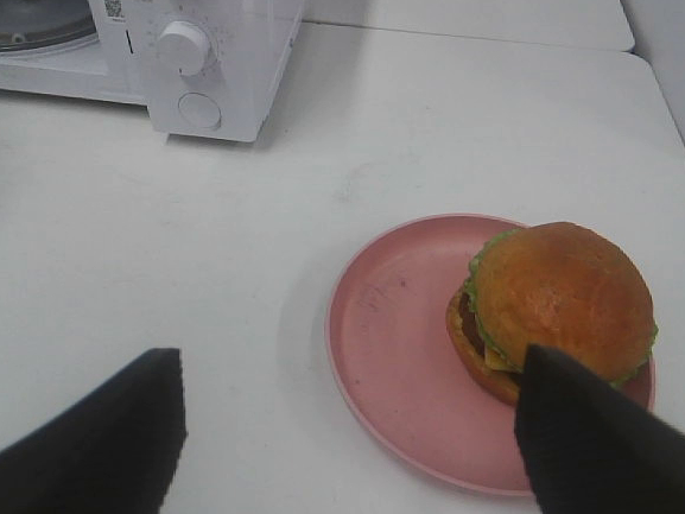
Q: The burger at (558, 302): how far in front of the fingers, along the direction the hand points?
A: 18.8 centimetres forward.
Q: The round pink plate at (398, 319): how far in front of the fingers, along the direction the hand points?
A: 26.7 centimetres forward.
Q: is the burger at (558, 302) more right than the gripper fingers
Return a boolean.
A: True
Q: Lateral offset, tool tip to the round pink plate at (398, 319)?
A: Probably 3.9 centimetres to the right.
